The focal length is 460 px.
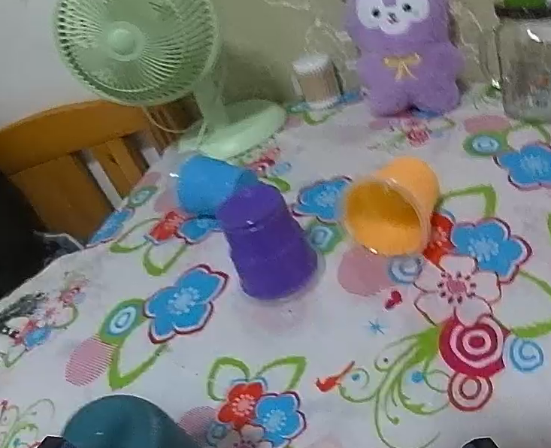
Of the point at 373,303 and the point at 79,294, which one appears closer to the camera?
the point at 373,303

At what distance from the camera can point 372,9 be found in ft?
1.762

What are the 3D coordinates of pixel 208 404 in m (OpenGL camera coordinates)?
(-0.049, -0.130, -0.315)

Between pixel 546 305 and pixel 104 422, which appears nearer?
pixel 104 422

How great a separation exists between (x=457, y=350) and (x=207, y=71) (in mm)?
445

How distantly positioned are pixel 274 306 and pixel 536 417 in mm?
222

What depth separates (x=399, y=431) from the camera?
25.1 cm

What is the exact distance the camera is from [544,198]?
375 mm

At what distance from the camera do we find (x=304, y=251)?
37.2 centimetres

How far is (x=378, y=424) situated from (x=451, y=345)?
0.075m

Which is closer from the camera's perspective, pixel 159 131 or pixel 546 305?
pixel 546 305

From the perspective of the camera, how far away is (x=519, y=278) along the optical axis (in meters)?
0.313

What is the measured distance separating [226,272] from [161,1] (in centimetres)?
32.5

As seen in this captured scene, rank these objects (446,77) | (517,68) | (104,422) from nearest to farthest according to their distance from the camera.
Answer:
(104,422) < (517,68) < (446,77)

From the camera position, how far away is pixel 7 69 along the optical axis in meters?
0.852

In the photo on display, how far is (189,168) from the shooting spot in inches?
19.47

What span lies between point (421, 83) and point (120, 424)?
0.512 metres

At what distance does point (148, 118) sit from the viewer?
31.13 inches

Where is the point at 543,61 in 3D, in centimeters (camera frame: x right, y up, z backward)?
(29.2, 19.4, -43.0)

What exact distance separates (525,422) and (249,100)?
64.1 centimetres

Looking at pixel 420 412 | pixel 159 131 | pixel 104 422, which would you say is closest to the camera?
pixel 104 422

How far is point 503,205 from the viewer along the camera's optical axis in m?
0.385

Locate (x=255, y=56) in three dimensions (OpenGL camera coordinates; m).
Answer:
(-0.030, 0.272, -0.714)
